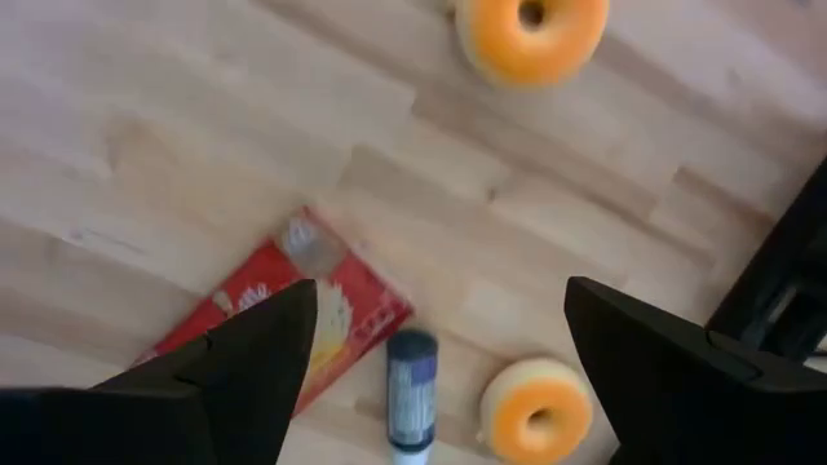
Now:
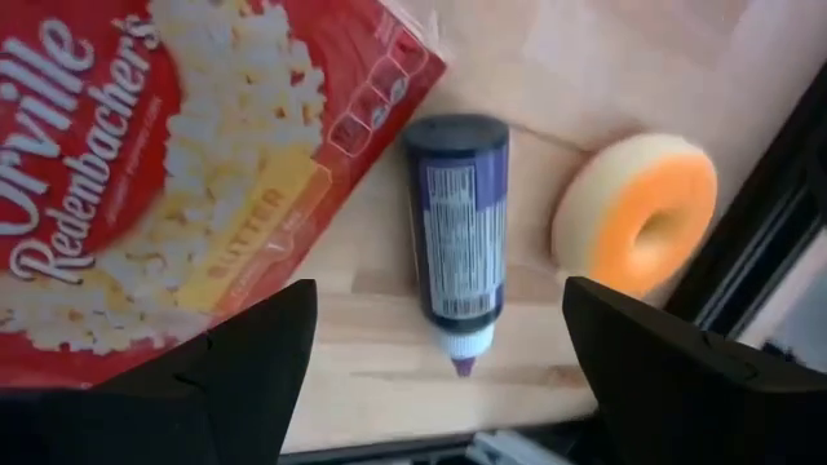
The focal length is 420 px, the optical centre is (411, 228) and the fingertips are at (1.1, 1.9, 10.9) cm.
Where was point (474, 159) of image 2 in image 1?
[414, 360]
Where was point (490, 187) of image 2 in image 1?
[421, 375]
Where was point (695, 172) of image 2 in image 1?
[568, 392]
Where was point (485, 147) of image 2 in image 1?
[421, 355]
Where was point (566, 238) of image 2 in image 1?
[485, 410]
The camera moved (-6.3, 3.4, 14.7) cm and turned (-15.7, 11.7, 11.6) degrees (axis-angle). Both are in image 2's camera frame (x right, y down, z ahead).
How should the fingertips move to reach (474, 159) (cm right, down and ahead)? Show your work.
Match in image 1: (414, 360)
Lens distortion: small
Corrected for the turn = (414, 360) rotated by (15.7, -11.7, -11.6) degrees = (344, 248)
Parallax in x = 344 − 474 = -130 px
Pixels from centre = 344 − 411 = -67 px
Depth = (focal length × move right − pixels from centre × move ahead) / parallax = (420 × (-6.3) − (-67) × 14.7) / (-130) = (-2646 − (-984.9)) / (-130) = -1661.1 / (-130) = 12.8 cm
Right of the camera = (x − centre x) × depth / focal length = (474 − 411) × 12.8 / 420 = 1.9 cm
Down from the camera = (y − centre y) × depth / focal length = (159 − 228) × 12.8 / 420 = -2.1 cm
Offset = (right, down, depth) − fingertips = (1.9, -2.1, 12.8) − (1.1, 1.9, 10.9) = (0.8, -4.0, 1.9) cm
Between the fingers? no
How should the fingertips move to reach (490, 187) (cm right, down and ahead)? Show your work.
Match in image 1: (421, 375)
Lens distortion: small
Corrected for the turn = (421, 375) rotated by (15.7, -11.7, -11.6) degrees = (353, 259)
Parallax in x = 353 − 490 = -137 px
Pixels from centre = 353 − 411 = -58 px
Depth = (focal length × move right − pixels from centre × move ahead) / parallax = (420 × (-6.3) − (-58) × 14.7) / (-137) = (-2646 − (-852.6)) / (-137) = -1793.4 / (-137) = 13.1 cm
Right of the camera = (x − centre x) × depth / focal length = (490 − 411) × 13.1 / 420 = 2.5 cm
Down from the camera = (y − centre y) × depth / focal length = (187 − 228) × 13.1 / 420 = -1.3 cm
Offset = (right, down, depth) − fingertips = (2.5, -1.3, 13.1) − (1.1, 1.9, 10.9) = (1.4, -3.2, 2.2) cm
Between the fingers? no
